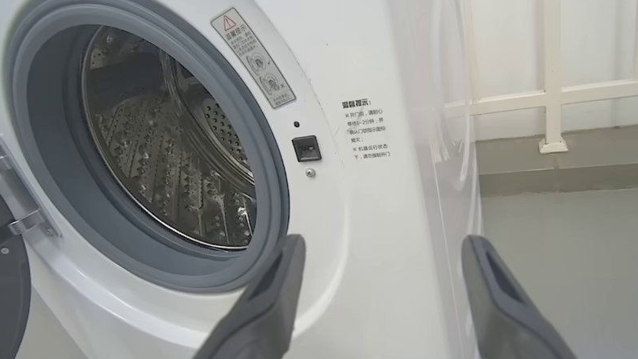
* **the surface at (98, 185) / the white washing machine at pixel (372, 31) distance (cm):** 40.7
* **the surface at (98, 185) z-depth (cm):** 50.5
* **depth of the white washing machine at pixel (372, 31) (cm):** 24.1
